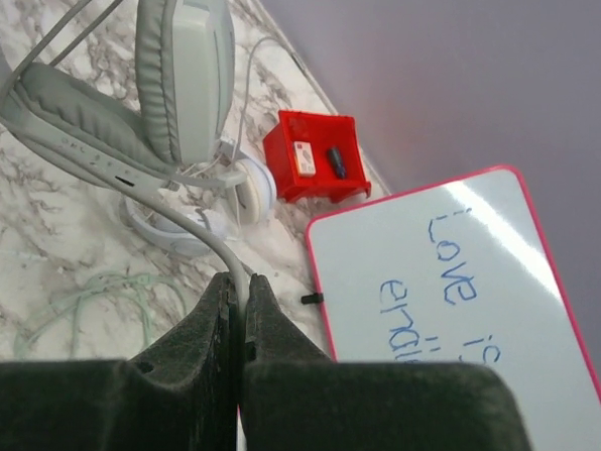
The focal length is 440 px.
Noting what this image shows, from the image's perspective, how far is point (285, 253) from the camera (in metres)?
0.663

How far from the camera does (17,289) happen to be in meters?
0.461

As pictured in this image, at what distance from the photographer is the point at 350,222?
2.131ft

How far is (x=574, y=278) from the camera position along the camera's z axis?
692 millimetres

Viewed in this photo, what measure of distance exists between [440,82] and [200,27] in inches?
20.08

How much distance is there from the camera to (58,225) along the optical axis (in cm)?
50.4

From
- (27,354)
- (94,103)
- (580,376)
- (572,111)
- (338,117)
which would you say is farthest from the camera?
(338,117)

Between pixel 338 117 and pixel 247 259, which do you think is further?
pixel 338 117

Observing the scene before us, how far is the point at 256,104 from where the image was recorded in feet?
2.372

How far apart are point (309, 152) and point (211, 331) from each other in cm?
65.1

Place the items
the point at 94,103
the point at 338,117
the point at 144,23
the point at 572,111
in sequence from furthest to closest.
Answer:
1. the point at 338,117
2. the point at 572,111
3. the point at 94,103
4. the point at 144,23

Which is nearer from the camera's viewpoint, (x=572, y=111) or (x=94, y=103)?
(x=94, y=103)

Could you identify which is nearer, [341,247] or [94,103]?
[94,103]

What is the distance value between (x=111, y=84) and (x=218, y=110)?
1.340ft

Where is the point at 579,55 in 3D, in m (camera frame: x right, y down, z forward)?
(0.327, -0.200, 0.544)

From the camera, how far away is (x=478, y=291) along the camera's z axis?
58.8 centimetres

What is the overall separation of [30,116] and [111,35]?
430mm

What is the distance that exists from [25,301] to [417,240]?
498mm

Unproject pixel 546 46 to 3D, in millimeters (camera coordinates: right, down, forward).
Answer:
(299, -219, 561)

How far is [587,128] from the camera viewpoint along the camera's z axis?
0.579m

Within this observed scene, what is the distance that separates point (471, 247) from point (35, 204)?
55.5cm

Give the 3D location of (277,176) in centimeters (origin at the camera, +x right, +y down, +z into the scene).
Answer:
(-3.6, -7.5, 66.6)

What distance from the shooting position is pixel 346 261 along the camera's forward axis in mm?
640
